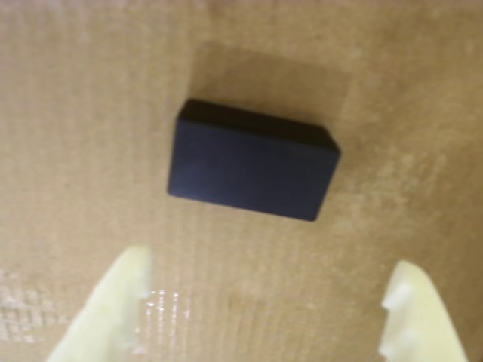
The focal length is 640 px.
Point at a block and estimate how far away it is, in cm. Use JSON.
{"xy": [252, 160], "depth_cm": 13.3}
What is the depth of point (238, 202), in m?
0.140
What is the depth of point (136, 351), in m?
0.201
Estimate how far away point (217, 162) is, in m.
0.133
